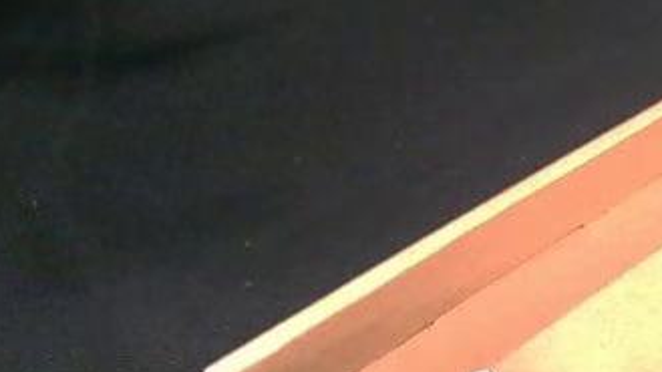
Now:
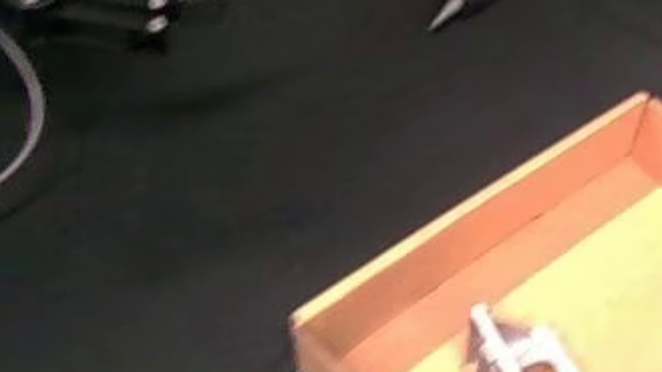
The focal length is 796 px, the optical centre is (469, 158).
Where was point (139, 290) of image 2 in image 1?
[25, 307]
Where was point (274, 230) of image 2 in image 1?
[221, 230]
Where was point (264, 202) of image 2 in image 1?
[213, 190]
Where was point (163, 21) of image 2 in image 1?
out of view
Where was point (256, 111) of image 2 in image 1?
[219, 68]
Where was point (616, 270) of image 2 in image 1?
out of view
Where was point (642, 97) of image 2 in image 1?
out of view
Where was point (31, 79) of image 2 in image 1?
out of view
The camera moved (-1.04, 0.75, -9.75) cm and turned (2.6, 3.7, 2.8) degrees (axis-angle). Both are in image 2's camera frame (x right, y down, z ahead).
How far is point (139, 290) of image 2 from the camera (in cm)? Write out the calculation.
In image 1: (25, 307)
Lens distortion: small
Without the rotation = (25, 307) rotated by (-2.6, -3.7, -2.8) degrees = (-41, 375)
Parallax in x = -41 − 139 = -180 px
Pixels from centre = -41 − 469 = -510 px
Depth = (focal length × move right − pixels from centre × move ahead) / parallax = (796 × (-1.04) − (-510) × (-9.75)) / (-180) = (-827.84 − 4972.5) / (-180) = -5800.34 / (-180) = 32.2 cm
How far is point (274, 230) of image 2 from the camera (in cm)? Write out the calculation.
In image 1: (221, 230)
Lens distortion: small
Without the rotation = (221, 230) rotated by (-2.6, -3.7, -2.8) degrees = (167, 282)
Parallax in x = 167 − 274 = -107 px
Pixels from centre = 167 − 469 = -302 px
Depth = (focal length × move right − pixels from centre × move ahead) / parallax = (796 × (-1.04) − (-302) × (-9.75)) / (-107) = (-827.84 − 2944.5) / (-107) = -3772.34 / (-107) = 35.3 cm
